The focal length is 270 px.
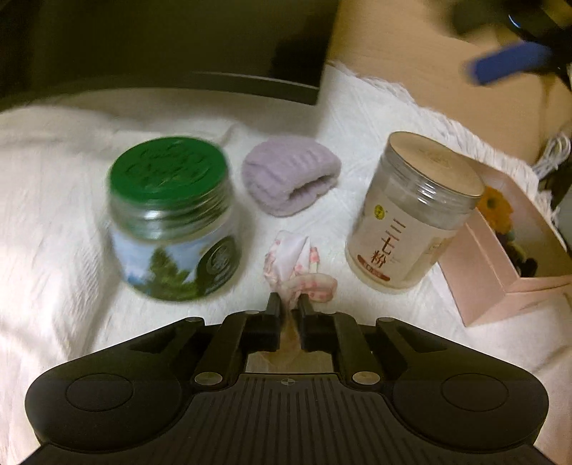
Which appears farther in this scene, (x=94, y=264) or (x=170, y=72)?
(x=170, y=72)

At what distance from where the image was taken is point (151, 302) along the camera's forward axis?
147 mm

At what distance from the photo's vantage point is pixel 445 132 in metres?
0.343

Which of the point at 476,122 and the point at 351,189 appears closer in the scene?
the point at 351,189

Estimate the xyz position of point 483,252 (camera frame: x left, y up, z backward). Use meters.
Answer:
(-0.154, -0.014, -0.172)

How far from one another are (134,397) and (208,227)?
0.087 meters

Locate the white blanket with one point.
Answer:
(54, 215)

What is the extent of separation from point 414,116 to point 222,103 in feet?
0.780

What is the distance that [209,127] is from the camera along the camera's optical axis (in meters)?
0.253

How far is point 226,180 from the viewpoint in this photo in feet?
0.421

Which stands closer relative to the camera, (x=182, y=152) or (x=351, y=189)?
(x=182, y=152)

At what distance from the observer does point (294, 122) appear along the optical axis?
280mm

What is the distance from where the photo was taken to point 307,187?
231 mm

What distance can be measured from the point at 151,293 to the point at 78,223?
2.85 inches

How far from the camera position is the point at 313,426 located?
1.78 inches

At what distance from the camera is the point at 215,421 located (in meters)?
0.046

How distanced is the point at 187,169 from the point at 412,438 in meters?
0.133

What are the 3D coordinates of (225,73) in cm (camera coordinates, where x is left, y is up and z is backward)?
(5.6, 14.1, -19.9)
